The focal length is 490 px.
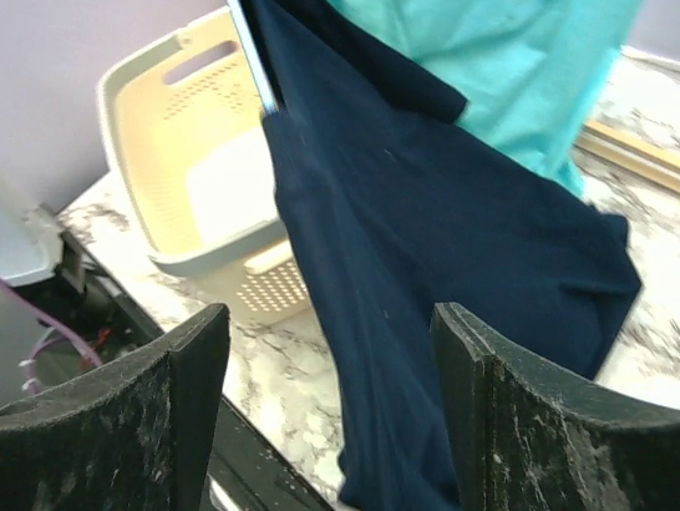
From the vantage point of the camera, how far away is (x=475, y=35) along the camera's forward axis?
0.482m

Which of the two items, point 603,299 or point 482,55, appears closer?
point 603,299

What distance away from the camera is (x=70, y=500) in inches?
2.54

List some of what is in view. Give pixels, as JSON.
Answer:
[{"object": "t-shirt", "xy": [451, 222]}]

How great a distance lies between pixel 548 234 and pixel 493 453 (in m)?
0.407

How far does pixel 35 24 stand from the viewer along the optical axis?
69.9 centimetres

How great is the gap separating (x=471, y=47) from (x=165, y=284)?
492 millimetres

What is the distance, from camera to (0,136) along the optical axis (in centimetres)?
74.0

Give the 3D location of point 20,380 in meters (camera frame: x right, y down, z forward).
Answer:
(-0.421, 0.165, 0.654)

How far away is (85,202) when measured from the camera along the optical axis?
0.819m

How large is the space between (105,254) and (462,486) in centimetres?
73.7

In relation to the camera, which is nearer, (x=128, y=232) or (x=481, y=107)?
(x=481, y=107)

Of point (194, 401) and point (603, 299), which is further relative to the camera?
point (603, 299)

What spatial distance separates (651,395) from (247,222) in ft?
1.730

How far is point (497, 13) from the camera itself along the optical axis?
47.7cm

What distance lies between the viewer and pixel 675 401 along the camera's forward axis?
45.4cm

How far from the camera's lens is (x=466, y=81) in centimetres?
53.3

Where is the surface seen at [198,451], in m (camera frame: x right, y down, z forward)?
(-0.033, 0.046, 0.117)
